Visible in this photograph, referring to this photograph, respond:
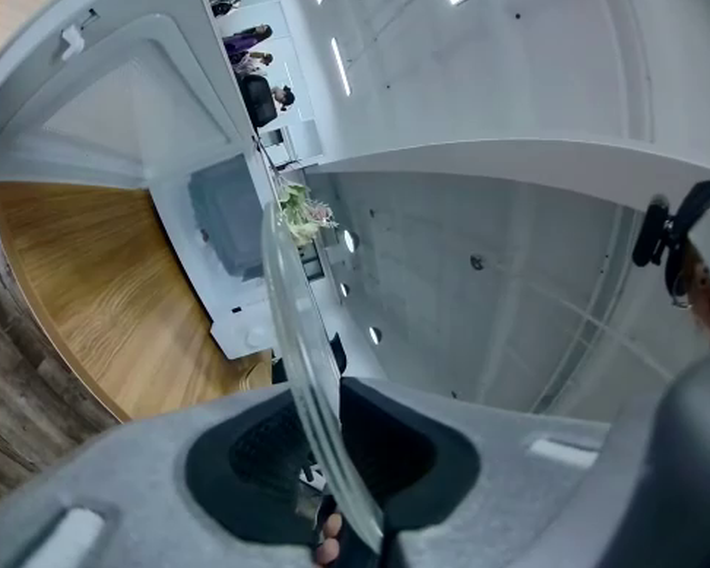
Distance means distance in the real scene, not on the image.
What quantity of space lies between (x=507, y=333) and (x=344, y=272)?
4559 mm

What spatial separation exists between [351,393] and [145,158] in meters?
0.386

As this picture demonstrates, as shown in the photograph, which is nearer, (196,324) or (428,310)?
(196,324)

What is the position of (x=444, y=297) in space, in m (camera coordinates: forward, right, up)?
(3.655, 1.520, -0.226)

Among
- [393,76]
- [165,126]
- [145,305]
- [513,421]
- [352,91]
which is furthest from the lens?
[352,91]

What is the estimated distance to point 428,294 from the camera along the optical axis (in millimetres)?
4012

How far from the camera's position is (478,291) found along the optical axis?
2973 millimetres

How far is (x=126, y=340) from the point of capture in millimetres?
193

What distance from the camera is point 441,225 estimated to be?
318.2 centimetres

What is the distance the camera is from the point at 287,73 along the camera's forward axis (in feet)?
10.804

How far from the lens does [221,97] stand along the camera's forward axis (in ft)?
0.532

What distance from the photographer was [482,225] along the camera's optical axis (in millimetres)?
2565

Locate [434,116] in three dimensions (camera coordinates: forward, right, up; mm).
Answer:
(2585, 1177, 2329)

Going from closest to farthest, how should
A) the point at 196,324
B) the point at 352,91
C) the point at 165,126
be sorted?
the point at 165,126, the point at 196,324, the point at 352,91

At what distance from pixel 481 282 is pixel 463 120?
2121mm

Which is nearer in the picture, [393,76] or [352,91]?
[393,76]

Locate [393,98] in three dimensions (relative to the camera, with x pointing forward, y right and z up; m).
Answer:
(3.020, 0.730, 3.081)

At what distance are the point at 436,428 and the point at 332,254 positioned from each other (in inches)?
247.13

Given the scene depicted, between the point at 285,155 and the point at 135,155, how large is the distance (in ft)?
16.734

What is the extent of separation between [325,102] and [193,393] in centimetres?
545.6

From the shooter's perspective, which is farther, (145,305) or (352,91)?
(352,91)

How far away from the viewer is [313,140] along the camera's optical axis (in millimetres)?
4332

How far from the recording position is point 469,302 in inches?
125.21
